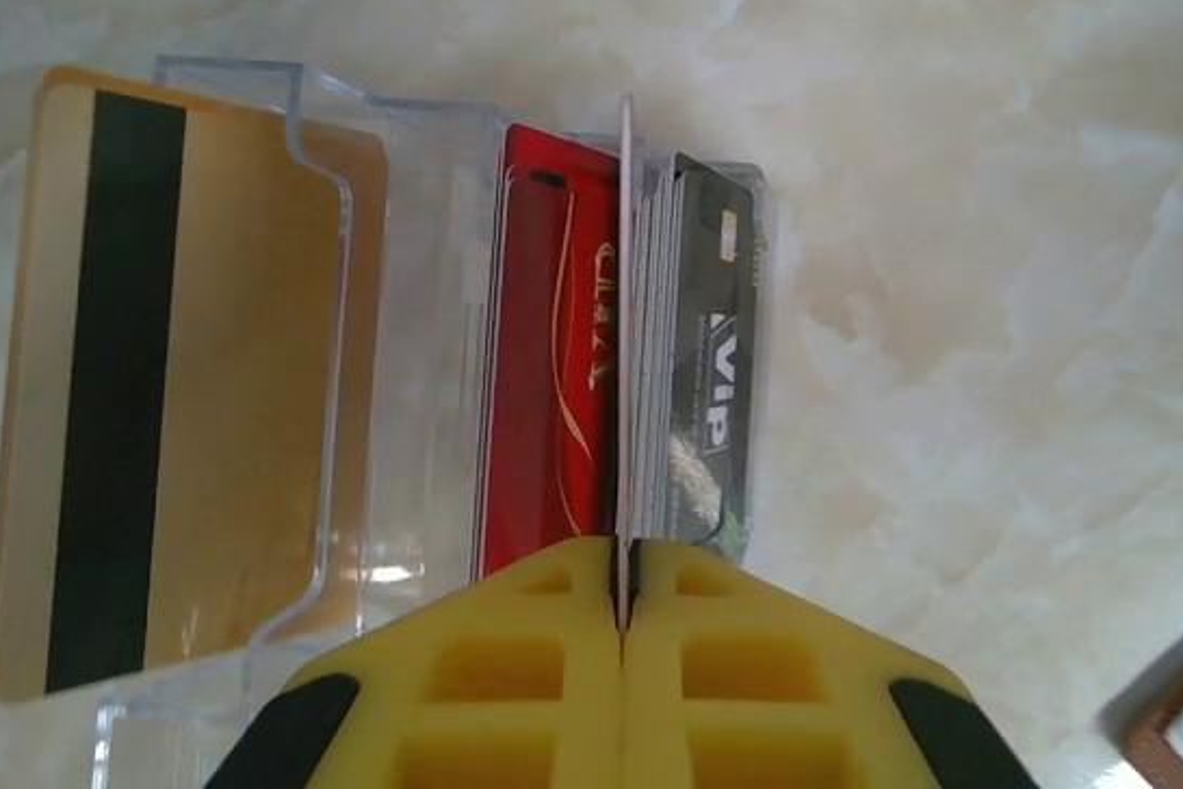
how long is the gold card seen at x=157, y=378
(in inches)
3.4

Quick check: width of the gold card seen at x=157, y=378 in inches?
2.1

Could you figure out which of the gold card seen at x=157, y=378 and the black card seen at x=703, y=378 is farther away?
black card

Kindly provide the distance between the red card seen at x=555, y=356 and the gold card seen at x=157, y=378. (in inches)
2.6

